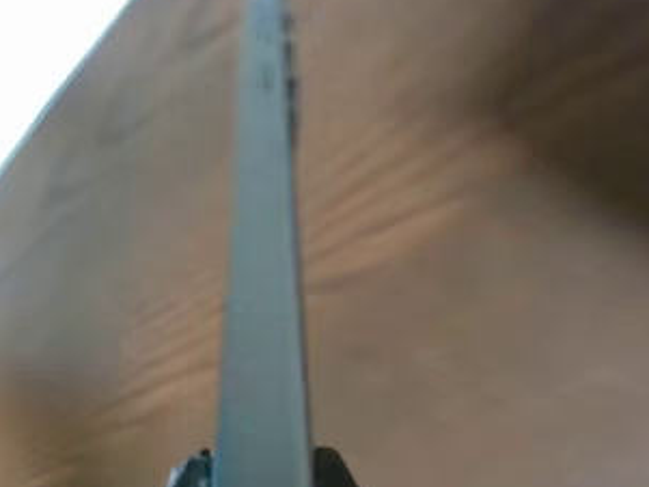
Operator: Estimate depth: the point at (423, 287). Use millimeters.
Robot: 338
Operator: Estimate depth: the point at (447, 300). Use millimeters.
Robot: 328
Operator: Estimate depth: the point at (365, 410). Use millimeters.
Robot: 345
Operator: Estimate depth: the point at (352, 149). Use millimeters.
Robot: 384
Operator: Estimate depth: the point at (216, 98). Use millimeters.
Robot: 476
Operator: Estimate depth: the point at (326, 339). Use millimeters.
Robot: 370
